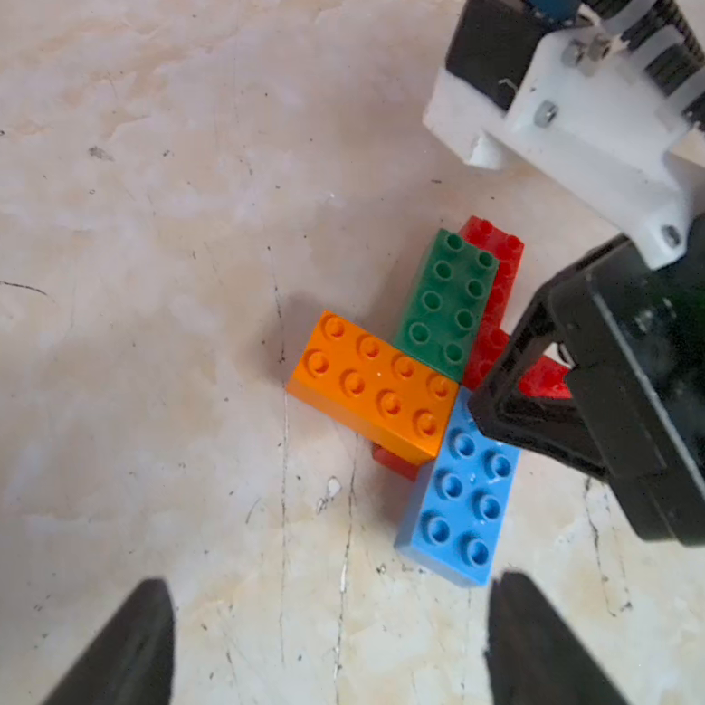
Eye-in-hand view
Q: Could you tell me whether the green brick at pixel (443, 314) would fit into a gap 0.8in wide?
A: no
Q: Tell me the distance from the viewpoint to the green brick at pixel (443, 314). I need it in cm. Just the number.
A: 26.2
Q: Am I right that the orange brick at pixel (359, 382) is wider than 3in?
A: no
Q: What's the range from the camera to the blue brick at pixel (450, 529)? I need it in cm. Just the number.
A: 22.1
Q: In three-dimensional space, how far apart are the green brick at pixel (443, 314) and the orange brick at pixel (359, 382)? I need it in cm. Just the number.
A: 5.0
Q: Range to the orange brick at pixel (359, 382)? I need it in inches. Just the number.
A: 9.4
